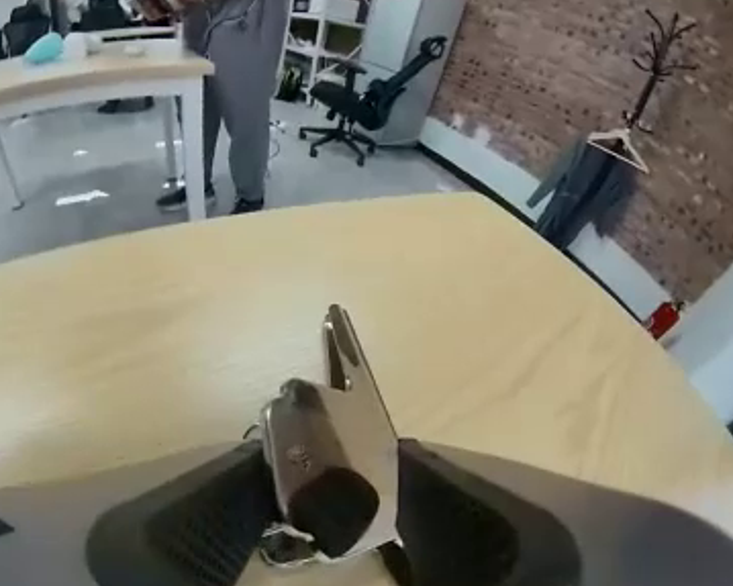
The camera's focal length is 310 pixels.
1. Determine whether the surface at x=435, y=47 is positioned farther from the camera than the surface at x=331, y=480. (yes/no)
Yes
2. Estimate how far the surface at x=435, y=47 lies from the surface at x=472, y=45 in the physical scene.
About 60 centimeters
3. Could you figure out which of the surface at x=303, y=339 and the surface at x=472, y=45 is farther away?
The surface at x=472, y=45
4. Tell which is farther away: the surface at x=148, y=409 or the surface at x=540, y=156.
The surface at x=540, y=156
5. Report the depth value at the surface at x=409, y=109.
About 259 centimeters
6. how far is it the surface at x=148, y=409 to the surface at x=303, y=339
About 10 centimeters
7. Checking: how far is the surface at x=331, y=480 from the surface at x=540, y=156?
About 276 centimeters
